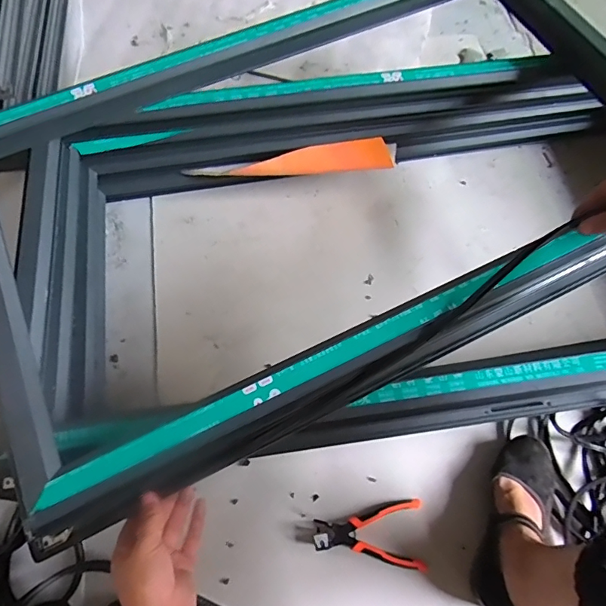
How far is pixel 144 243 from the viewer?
896 mm

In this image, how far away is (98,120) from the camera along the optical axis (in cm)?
68.7

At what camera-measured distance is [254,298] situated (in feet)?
2.82

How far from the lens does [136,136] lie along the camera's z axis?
2.460ft

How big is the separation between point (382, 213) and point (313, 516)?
0.58 m

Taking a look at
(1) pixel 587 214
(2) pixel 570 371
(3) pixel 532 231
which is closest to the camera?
(1) pixel 587 214

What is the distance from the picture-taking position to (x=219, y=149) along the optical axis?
825mm

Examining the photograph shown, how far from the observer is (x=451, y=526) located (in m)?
0.72

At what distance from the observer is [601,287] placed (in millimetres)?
866

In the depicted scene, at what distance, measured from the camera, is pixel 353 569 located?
692 mm

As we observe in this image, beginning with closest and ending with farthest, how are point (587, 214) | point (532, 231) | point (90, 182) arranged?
point (587, 214)
point (90, 182)
point (532, 231)

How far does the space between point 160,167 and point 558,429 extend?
2.780 feet

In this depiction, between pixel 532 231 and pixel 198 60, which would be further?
pixel 532 231

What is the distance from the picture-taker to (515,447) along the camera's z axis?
724 millimetres

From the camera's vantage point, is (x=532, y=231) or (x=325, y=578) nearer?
(x=325, y=578)

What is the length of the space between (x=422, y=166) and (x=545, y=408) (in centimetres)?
58.3

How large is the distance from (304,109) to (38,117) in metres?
0.41

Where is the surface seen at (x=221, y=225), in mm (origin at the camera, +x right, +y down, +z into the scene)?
(-169, -162, 911)

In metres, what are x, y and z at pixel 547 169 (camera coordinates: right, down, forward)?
(0.539, -0.298, 0.985)

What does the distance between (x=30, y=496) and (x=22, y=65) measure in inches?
35.90

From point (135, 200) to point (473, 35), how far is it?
36.64 inches

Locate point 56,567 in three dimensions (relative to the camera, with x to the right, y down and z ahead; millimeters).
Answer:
(-378, 403, 695)

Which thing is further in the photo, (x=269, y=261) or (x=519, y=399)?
(x=269, y=261)
